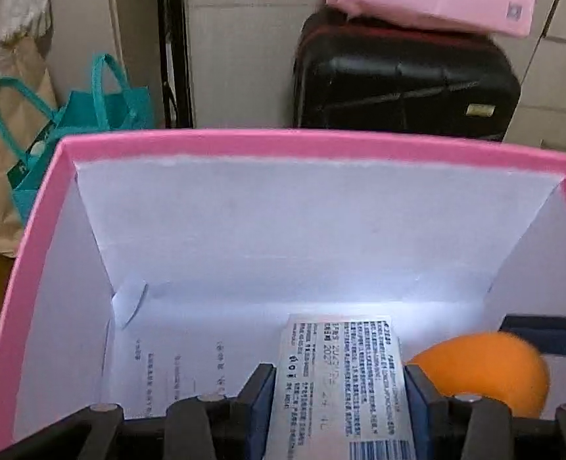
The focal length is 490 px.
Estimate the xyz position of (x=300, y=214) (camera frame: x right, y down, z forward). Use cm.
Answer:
(0.7, -0.6, 19.7)

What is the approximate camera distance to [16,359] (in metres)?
0.119

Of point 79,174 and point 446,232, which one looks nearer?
point 79,174

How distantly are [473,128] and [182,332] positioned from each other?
666 mm

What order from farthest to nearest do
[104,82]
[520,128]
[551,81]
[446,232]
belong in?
[520,128], [551,81], [104,82], [446,232]

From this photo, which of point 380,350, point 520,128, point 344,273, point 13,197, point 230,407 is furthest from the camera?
point 520,128

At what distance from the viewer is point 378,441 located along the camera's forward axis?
0.382 feet

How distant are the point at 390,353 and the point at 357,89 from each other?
61.7cm

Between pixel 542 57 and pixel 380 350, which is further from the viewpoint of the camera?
pixel 542 57

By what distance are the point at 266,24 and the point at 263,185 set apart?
754 millimetres

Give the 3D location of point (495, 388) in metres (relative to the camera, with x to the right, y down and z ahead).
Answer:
(0.068, 0.050, 0.141)

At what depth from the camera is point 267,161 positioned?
6.89 inches

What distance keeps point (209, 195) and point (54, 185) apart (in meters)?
0.060

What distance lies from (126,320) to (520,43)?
96.5 centimetres

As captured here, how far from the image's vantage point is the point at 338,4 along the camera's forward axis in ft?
2.252

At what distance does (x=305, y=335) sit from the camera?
0.533 ft

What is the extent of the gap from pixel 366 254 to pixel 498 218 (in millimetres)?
62

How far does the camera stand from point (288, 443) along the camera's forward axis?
120 millimetres

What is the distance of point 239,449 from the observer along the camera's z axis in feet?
0.335

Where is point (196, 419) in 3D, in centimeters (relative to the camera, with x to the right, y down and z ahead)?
(-1.9, 4.0, 9.8)

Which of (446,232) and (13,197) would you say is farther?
(13,197)

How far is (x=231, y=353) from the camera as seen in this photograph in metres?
0.231

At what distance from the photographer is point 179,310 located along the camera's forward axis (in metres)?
0.240
